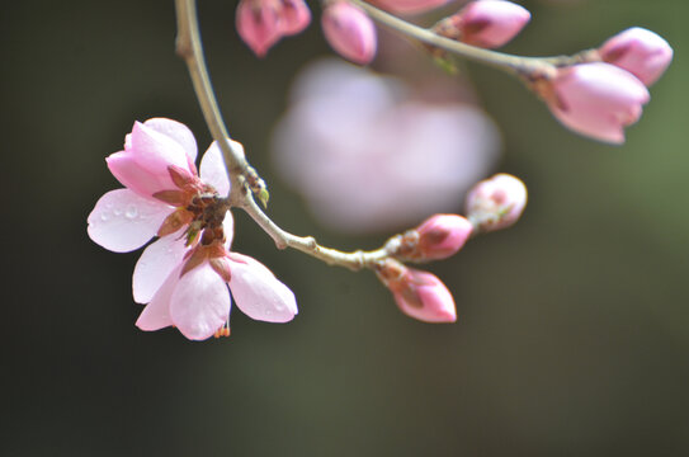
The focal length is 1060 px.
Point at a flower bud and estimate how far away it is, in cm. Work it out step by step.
Pixel: (595, 99)
Endpoints: (534, 86), (641, 108)
Apparent span = √((641 - 534)² + (108 - 86)²) = 109 px
True span ≈ 1.6 cm
Depth = focal length × true span / apparent span = 1060 × 1.6 / 109 = 15.6 cm
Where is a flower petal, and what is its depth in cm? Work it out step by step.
Pixel: (124, 220)
Endpoints: (88, 229), (171, 210)
Apparent span = √((171 - 88)² + (229 - 210)²) = 85 px
True span ≈ 1.3 cm
Depth = focal length × true span / apparent span = 1060 × 1.3 / 85 = 16.2 cm
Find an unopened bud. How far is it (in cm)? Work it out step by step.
Pixel: (418, 293)
Endpoints: (380, 267), (456, 320)
Apparent span = √((456 - 380)² + (320 - 267)²) = 93 px
True span ≈ 1.5 cm
Depth = focal length × true span / apparent span = 1060 × 1.5 / 93 = 17.1 cm
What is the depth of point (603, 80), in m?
0.157
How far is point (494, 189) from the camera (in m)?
0.185
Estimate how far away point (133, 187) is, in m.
0.153
